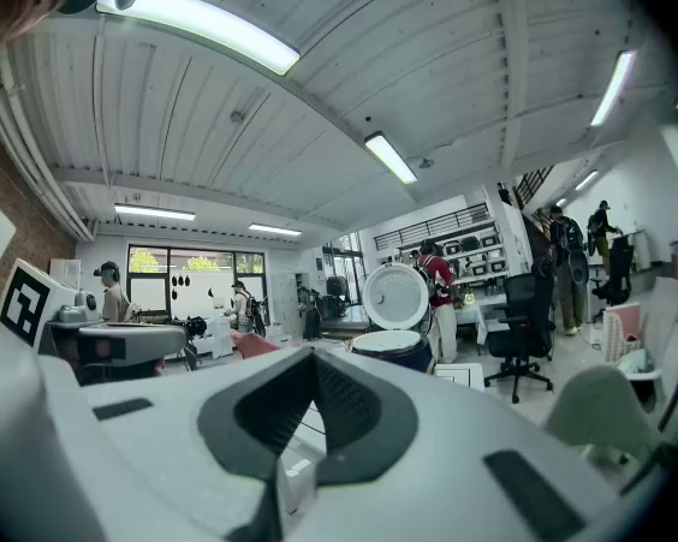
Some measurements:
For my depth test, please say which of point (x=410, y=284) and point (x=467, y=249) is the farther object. My answer is point (x=467, y=249).
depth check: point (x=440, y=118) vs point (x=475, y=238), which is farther Point (x=475, y=238) is further away.
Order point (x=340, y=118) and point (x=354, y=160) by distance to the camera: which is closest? Going with point (x=340, y=118).
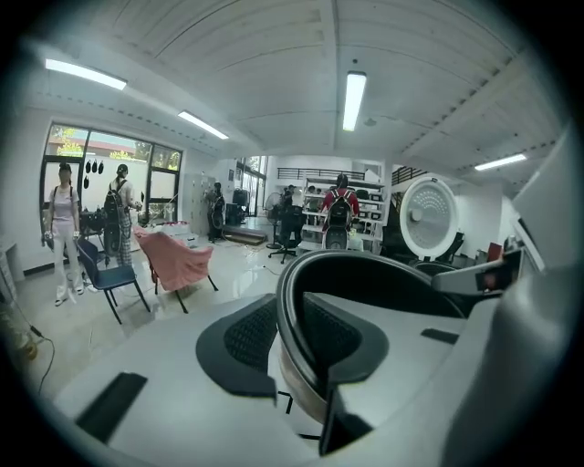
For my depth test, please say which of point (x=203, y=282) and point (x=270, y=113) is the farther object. My answer is point (x=270, y=113).
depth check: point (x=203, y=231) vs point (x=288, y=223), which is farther Point (x=203, y=231) is further away.
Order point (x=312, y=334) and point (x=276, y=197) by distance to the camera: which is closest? Going with point (x=312, y=334).
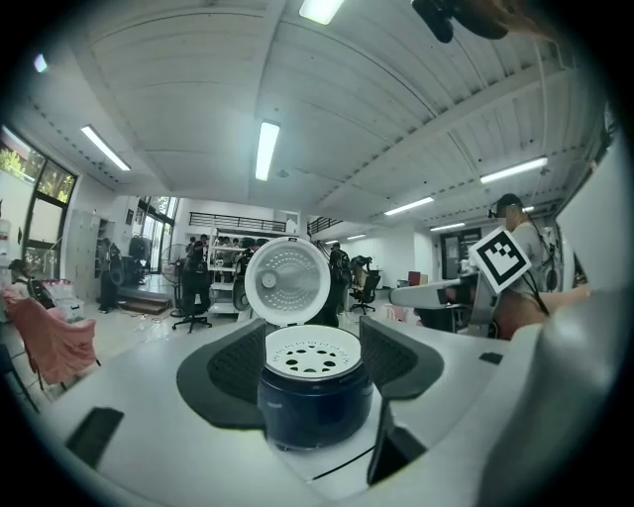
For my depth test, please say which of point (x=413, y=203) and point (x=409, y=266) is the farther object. My answer is point (x=409, y=266).
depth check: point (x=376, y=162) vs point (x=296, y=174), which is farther Point (x=296, y=174) is further away.
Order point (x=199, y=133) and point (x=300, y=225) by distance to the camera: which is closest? Going with point (x=199, y=133).
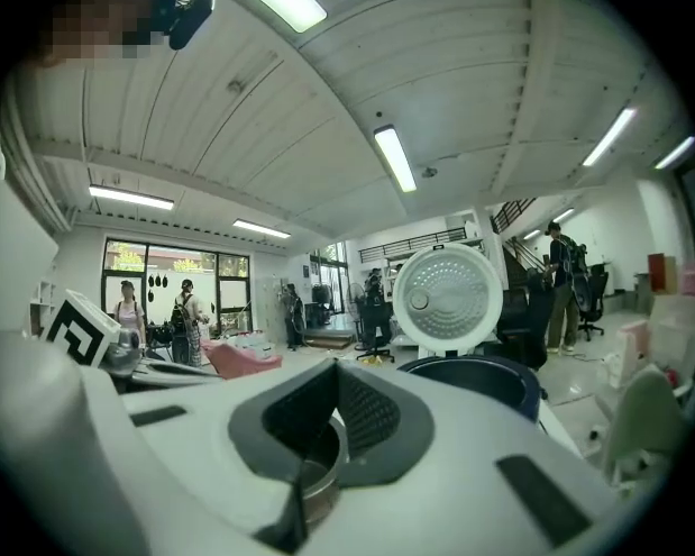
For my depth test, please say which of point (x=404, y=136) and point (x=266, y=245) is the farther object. My answer is point (x=266, y=245).
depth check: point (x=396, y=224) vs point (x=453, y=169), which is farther Point (x=396, y=224) is further away.
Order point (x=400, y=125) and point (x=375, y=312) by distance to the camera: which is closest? Going with point (x=400, y=125).
